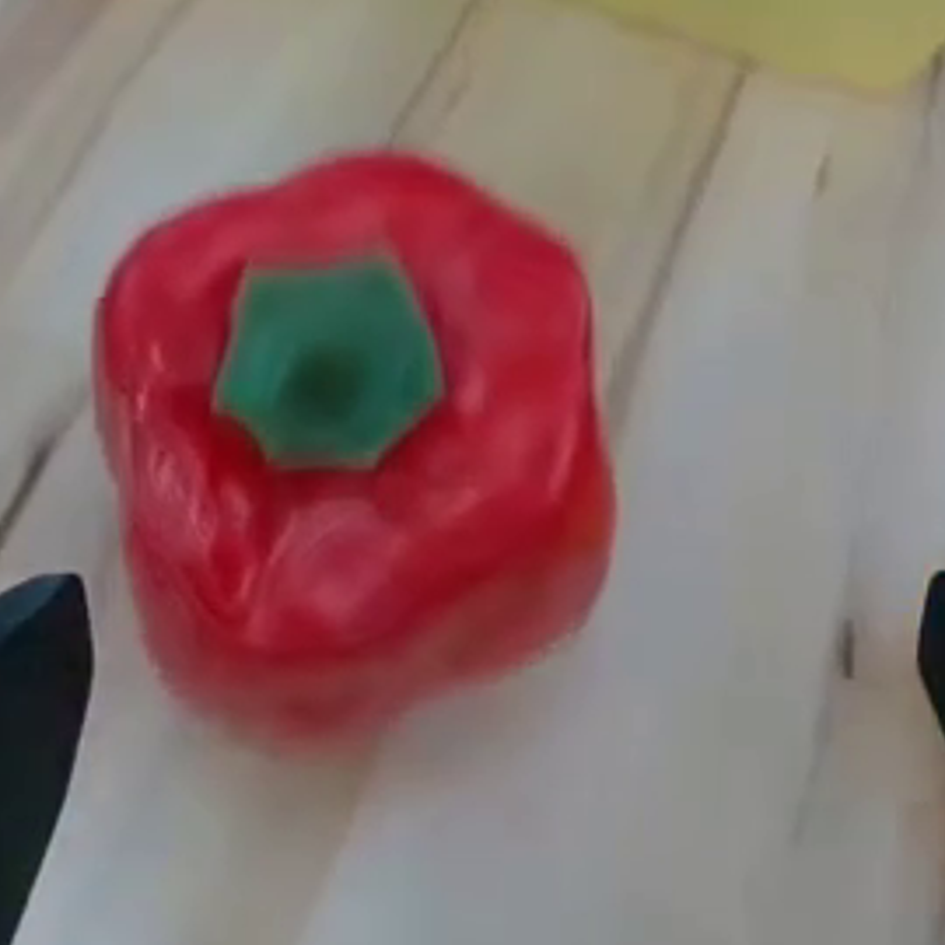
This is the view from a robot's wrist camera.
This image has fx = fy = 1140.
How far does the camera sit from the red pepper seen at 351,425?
14.0 centimeters
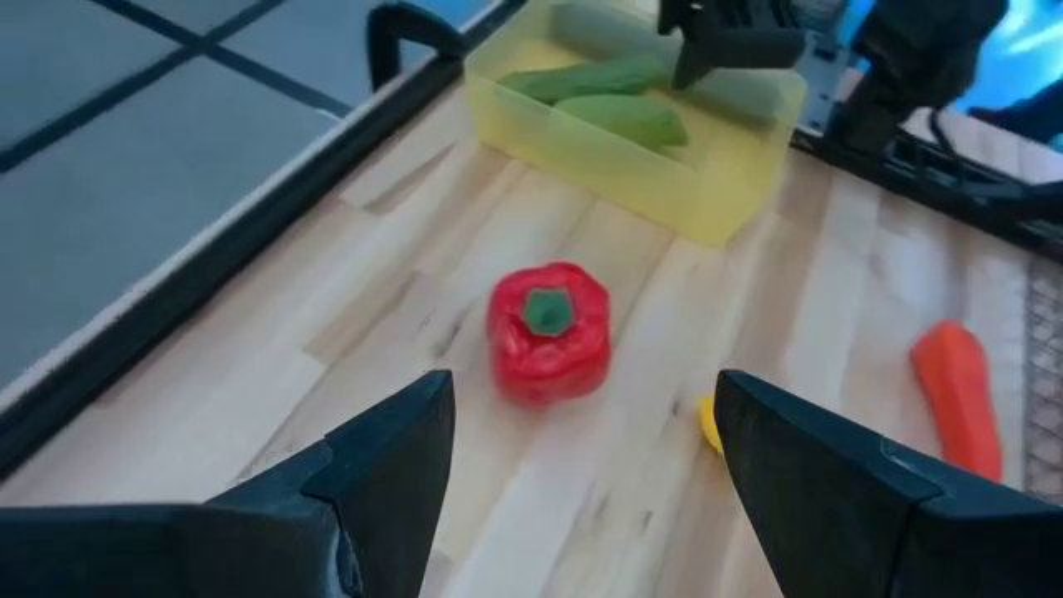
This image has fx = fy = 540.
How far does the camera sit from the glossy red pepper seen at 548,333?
29.1 centimeters
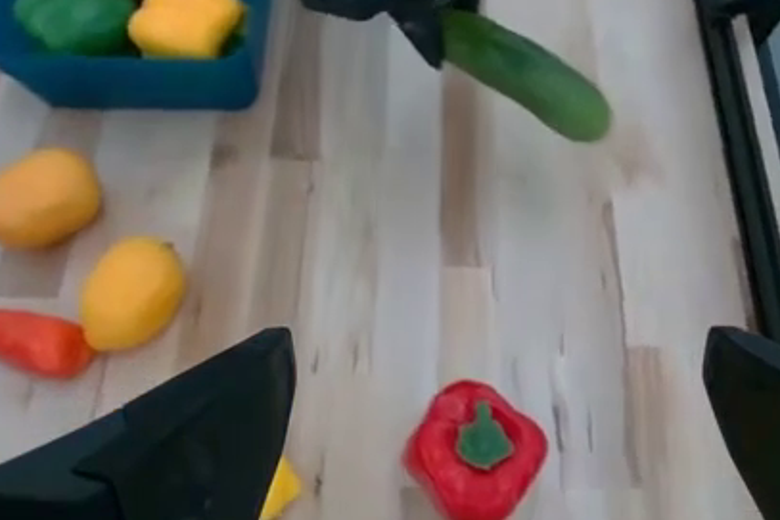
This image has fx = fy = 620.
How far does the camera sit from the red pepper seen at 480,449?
32.7 centimeters
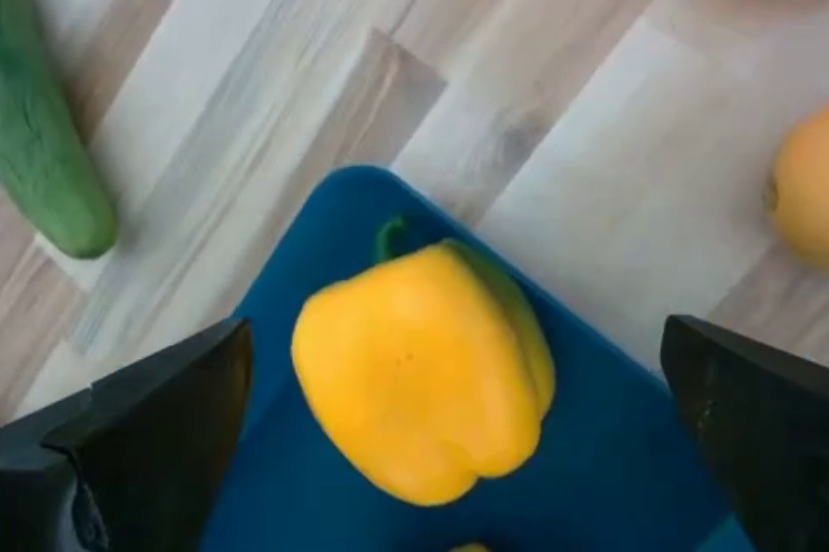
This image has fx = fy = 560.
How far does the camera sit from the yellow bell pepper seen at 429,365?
15.8 centimeters
